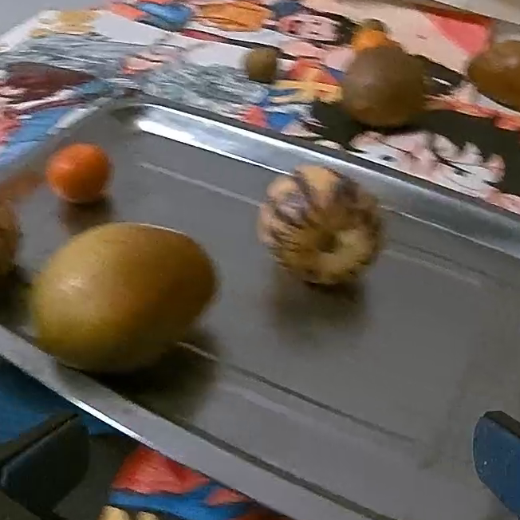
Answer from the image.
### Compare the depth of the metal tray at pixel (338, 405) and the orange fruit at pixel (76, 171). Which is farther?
The orange fruit lies farther out.

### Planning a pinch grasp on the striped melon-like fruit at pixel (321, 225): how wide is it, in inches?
I'd put it at 2.1 in.

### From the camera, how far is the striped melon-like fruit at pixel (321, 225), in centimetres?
It's about 24.2 cm away.

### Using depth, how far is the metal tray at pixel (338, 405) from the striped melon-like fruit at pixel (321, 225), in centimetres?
7.3 cm

